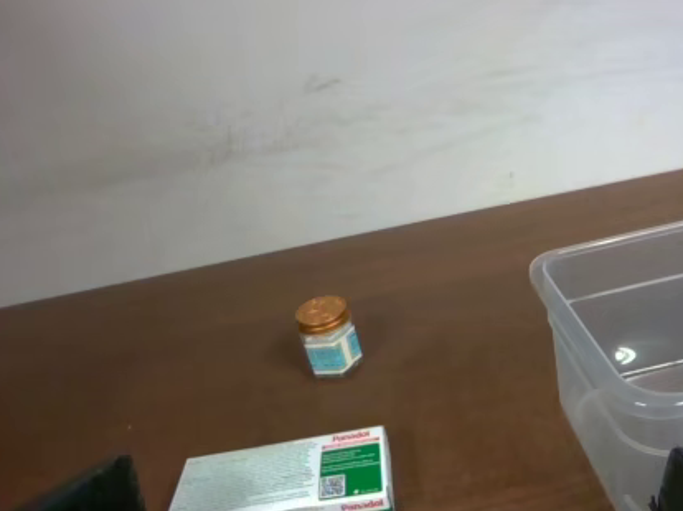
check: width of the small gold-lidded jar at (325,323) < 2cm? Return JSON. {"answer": false}
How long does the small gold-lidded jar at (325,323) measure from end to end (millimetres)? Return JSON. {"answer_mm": 59}
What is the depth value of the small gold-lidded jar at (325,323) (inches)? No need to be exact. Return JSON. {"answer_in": 15}
